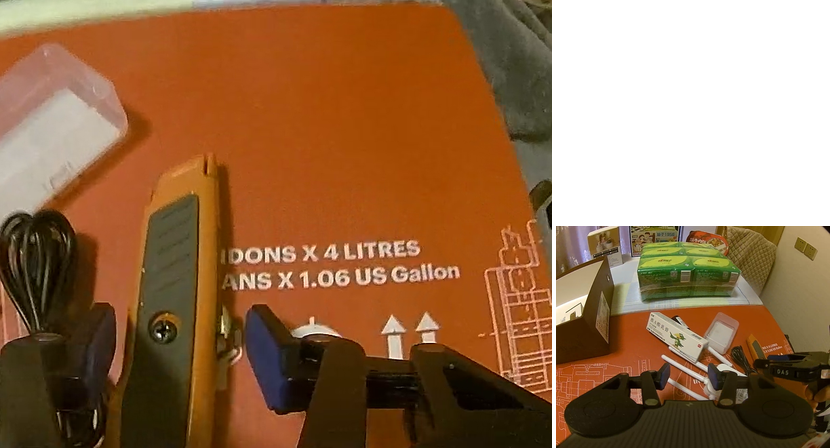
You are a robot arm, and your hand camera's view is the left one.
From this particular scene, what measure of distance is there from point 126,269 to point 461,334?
0.433 ft

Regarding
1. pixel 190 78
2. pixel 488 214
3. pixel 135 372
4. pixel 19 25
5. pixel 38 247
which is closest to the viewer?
pixel 135 372

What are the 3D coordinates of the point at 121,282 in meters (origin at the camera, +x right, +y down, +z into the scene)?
(-0.060, 0.023, 0.190)

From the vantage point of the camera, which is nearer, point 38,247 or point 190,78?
point 38,247

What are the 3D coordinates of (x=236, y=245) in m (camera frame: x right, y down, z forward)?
(-0.016, 0.008, 0.198)

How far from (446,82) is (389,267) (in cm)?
10.6

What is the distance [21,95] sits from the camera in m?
0.217

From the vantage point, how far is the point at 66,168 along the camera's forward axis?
0.691 ft

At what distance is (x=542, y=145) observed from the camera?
0.562 metres

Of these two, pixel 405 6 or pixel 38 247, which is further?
pixel 405 6

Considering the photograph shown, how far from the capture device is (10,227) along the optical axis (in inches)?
7.00

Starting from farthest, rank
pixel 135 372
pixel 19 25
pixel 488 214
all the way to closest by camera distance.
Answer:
1. pixel 19 25
2. pixel 488 214
3. pixel 135 372

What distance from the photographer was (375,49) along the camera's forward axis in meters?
0.250

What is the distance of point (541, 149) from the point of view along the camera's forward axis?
563mm

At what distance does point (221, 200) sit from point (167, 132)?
4.5cm

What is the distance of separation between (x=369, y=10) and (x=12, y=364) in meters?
0.256

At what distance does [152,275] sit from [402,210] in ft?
0.340

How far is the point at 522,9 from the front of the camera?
21.24 inches

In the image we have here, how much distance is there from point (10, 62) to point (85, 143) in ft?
0.293

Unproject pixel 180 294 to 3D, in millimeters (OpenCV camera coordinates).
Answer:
(-32, 24, 169)

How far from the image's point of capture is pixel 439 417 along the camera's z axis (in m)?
0.070

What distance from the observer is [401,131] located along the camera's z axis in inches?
8.85

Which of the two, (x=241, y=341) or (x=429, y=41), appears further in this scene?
(x=429, y=41)
